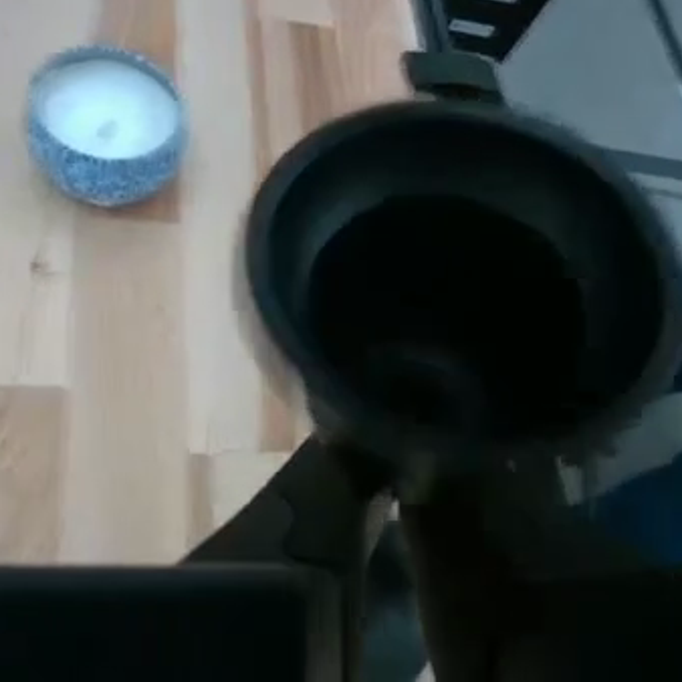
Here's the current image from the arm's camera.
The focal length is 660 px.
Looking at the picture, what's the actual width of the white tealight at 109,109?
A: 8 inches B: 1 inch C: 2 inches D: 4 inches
C

